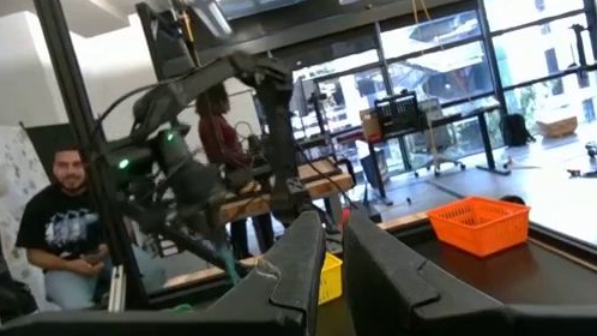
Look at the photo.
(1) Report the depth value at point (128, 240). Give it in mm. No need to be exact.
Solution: 817 mm
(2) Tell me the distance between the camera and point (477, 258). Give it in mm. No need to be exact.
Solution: 622 mm
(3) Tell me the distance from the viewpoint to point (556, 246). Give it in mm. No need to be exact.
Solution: 587 mm
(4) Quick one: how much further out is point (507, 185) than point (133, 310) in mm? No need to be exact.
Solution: 2590 mm
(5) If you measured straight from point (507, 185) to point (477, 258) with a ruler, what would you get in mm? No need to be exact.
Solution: 3177 mm
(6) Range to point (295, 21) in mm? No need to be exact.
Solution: 4003 mm
